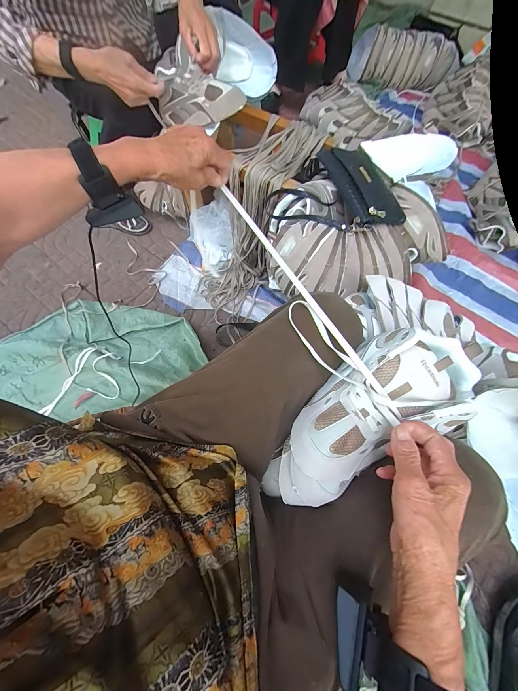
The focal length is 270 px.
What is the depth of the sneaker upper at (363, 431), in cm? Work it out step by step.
Edge pixels: (261, 487), (472, 363)
True span ≈ 30.2 cm
Apparent span = √((472 - 261)² + (487 - 363)²) = 245 px
Depth = focal length · true span / apparent span = 270 · 30.2 / 245 = 33.3 cm
